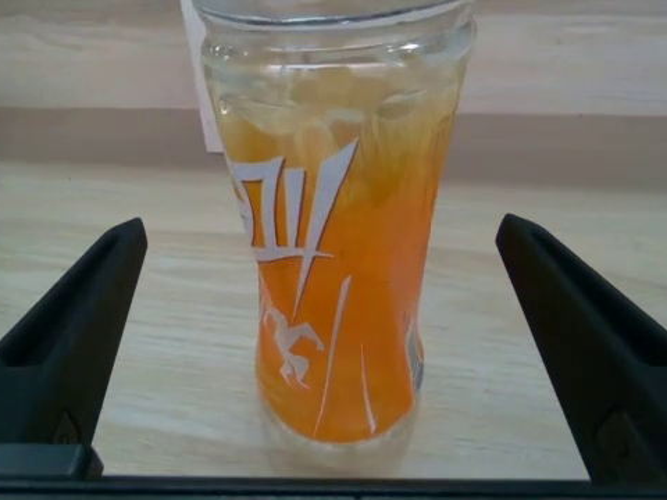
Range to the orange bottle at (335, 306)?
0.131 metres
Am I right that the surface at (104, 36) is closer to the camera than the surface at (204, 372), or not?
no
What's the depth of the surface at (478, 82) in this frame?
0.431 metres
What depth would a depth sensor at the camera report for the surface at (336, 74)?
0.090 metres
